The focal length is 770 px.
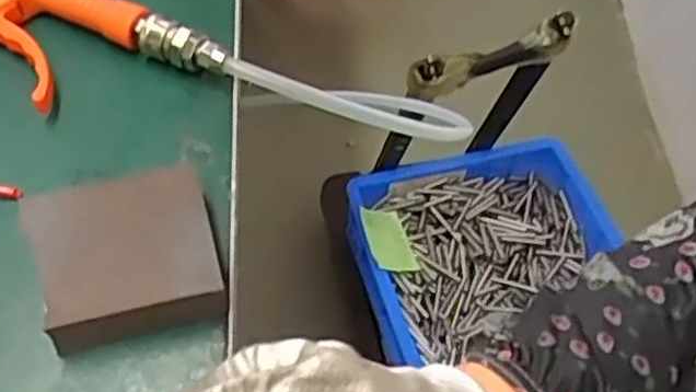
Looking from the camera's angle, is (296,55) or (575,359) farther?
(296,55)

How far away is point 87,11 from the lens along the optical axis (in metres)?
0.42

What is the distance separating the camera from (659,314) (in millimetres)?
335

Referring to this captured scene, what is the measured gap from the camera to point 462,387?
31.2 cm

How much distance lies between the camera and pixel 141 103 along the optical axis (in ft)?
1.35

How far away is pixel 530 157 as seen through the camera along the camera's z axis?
3.716 feet

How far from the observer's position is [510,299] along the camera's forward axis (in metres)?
1.03

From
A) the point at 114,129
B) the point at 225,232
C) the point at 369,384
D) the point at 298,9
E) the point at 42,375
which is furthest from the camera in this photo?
the point at 298,9

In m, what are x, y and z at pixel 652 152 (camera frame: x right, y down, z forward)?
(0.586, -0.084, 1.591)

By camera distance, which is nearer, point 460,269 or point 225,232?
point 225,232

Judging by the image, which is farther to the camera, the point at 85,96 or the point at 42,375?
the point at 85,96

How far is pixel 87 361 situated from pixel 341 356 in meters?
0.11

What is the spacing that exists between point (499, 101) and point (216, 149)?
2.217 ft

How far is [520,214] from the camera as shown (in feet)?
3.67

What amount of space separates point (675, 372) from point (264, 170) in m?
0.91

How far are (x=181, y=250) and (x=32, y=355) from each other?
0.256 ft

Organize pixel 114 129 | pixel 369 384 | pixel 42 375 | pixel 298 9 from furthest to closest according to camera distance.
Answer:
pixel 298 9 > pixel 114 129 > pixel 42 375 > pixel 369 384

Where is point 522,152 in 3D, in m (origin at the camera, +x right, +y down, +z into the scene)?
(0.242, -0.061, 1.128)

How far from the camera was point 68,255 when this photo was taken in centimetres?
31.6

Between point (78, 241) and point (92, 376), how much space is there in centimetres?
5.7

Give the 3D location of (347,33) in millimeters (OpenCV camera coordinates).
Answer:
(-4, -351, 1683)

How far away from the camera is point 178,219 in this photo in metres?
0.33

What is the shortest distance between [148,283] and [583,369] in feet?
0.58
